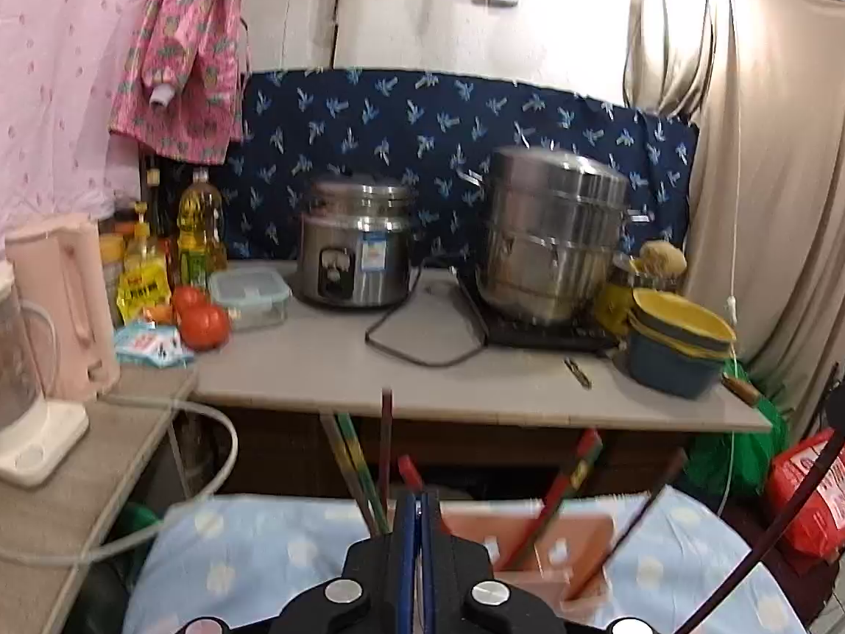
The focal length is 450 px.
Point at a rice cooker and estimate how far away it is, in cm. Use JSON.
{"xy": [354, 252], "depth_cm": 82.6}
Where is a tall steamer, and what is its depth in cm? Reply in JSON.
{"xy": [550, 238], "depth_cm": 74.7}
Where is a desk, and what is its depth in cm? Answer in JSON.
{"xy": [491, 392], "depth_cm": 70.8}
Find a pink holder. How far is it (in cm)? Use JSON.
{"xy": [553, 556], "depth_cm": 35.1}
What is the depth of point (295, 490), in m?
0.874
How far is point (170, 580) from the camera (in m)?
0.370
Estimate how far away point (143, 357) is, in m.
0.607
